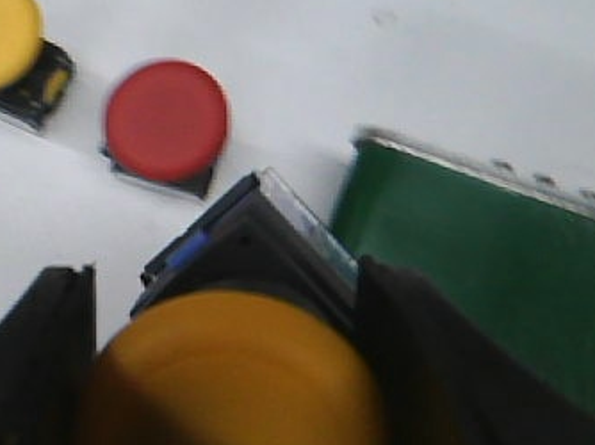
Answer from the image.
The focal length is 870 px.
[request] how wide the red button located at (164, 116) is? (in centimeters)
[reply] 3.6 centimeters
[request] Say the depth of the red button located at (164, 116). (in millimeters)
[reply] 261 millimeters
